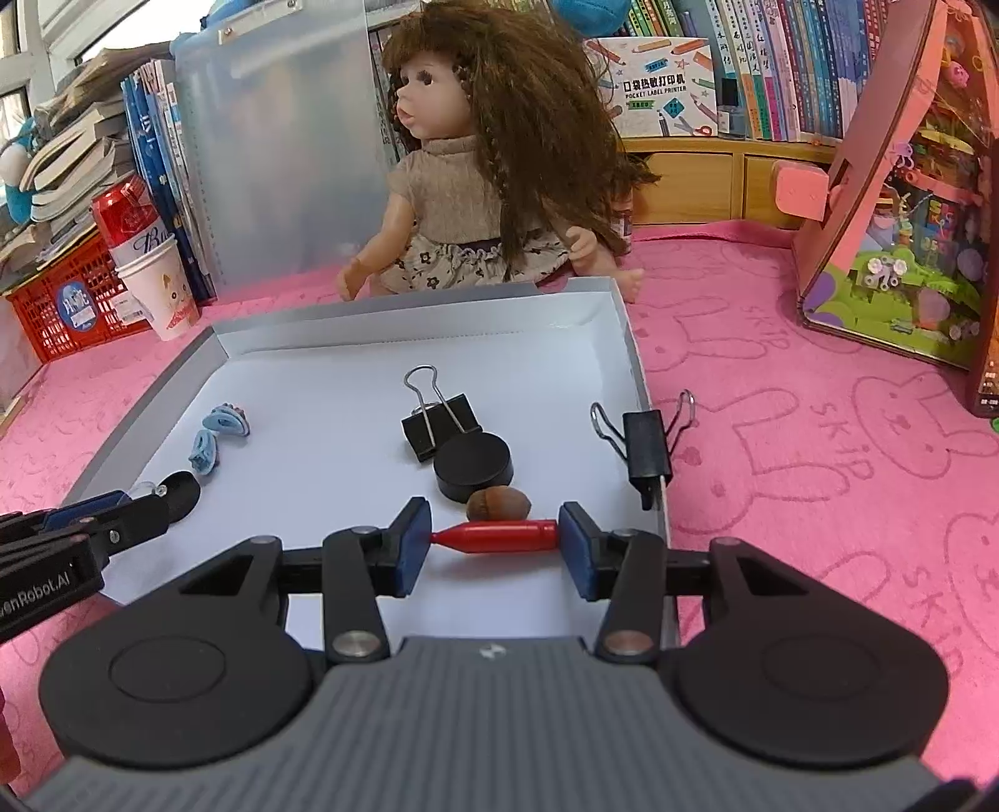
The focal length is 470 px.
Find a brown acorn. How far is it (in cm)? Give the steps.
Position in the image: (500, 503)
Edges: (466, 504), (530, 503)
Size in pixels = √((530 - 466)² + (504 - 503)²) = 64 px
True size ≈ 2.5 cm
Depth = focal length · true size / size in pixels = 470 · 2.5 / 64 = 18.4 cm
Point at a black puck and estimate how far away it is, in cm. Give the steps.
Position in the image: (475, 465)
Edges: (437, 479), (509, 448)
Size in pixels = √((509 - 437)² + (479 - 448)²) = 78 px
True size ≈ 3.3 cm
Depth = focal length · true size / size in pixels = 470 · 3.3 / 78 = 19.9 cm
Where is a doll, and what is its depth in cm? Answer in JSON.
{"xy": [487, 156], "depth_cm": 28.3}
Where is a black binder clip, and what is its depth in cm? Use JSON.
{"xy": [441, 421], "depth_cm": 21.7}
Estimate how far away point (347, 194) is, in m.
0.394
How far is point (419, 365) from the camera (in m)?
0.276
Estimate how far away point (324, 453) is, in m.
0.230
